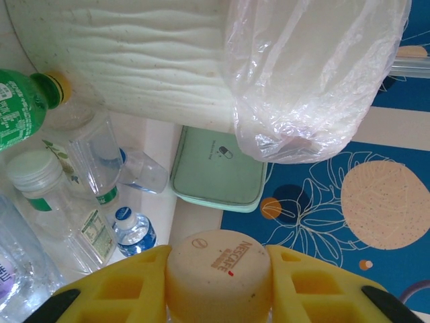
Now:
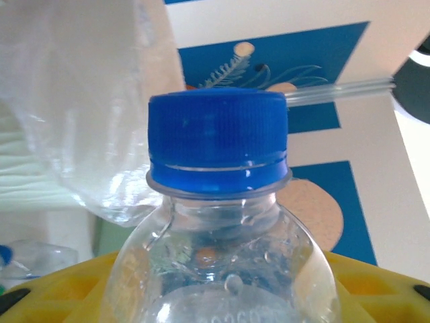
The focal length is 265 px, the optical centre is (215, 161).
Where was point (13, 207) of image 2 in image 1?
[156, 109]
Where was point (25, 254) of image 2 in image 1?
[133, 161]
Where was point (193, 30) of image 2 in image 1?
out of view
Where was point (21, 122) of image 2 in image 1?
[234, 0]
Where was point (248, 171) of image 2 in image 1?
out of view
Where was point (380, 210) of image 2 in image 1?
out of view
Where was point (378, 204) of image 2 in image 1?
out of view
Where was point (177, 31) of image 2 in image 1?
out of view
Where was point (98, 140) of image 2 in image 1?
[318, 44]
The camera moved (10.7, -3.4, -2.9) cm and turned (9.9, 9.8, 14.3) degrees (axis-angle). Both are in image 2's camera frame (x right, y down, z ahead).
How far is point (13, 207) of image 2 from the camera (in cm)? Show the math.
In image 1: (156, 109)
Lens distortion: small
With the camera's turn undone = (156, 109) rotated by (-9.9, -9.8, -14.3) degrees = (102, 176)
Parallax in x = 102 − 13 = 89 px
Pixels from centre = 102 − 215 = -113 px
Depth = (focal length × move right − pixels from centre × move ahead) / parallax = (265 × 10.7 − (-113) × (-2.9)) / 89 = (2835.5 − 327.7) / 89 = 2507.8 / 89 = 28.2 cm
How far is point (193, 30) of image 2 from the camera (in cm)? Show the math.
In image 1: out of view, so can't triangulate
Estimated depth ≈ 60.3 cm
